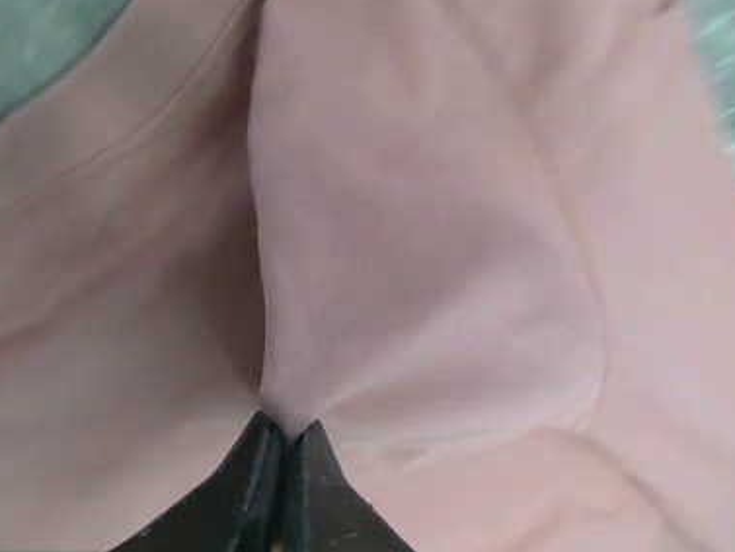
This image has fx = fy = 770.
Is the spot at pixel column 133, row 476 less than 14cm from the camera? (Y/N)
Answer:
N
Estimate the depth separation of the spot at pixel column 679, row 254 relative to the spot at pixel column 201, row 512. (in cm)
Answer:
21.9
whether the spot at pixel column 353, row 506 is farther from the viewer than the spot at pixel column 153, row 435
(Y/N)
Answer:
N
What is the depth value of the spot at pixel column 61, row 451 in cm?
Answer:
23.4
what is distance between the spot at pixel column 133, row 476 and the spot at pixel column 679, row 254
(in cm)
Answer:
22.4
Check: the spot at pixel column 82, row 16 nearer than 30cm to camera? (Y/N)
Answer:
Y
